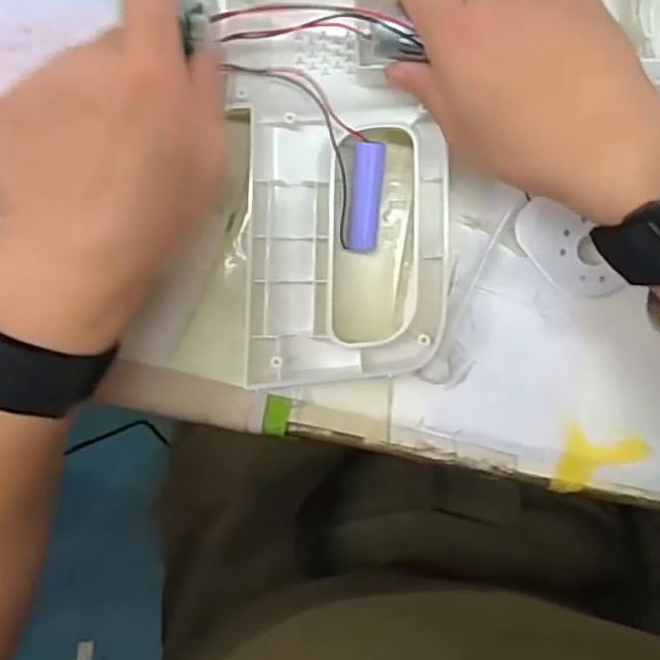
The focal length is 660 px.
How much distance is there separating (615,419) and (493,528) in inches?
4.16

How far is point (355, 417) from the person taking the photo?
31.6cm

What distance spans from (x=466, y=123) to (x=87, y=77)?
5.22 inches

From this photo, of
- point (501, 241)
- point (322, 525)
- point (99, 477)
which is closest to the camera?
point (501, 241)

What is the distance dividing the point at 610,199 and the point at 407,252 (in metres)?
0.116

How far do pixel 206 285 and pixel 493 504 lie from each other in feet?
0.663

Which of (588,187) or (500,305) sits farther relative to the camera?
(500,305)

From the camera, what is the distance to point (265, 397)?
315mm

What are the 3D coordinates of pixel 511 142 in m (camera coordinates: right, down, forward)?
(0.065, -0.067, 0.221)

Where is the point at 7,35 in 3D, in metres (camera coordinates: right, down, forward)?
(-0.153, -0.143, 0.312)

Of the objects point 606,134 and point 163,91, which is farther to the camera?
point 163,91

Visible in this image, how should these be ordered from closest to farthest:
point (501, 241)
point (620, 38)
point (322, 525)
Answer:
point (620, 38), point (501, 241), point (322, 525)

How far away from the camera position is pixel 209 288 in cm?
31.2

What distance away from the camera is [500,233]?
0.300m

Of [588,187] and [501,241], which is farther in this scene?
[501,241]

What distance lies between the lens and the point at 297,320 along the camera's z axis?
30.4cm

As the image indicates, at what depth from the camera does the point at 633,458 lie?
0.305m

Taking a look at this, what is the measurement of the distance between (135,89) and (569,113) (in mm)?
145

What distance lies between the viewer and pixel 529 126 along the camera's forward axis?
8.39 inches

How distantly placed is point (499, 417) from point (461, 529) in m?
0.091

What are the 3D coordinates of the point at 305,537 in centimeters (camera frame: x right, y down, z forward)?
(-1.0, 10.7, 38.8)

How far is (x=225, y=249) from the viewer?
12.23 inches

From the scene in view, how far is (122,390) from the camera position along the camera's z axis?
1.024 ft
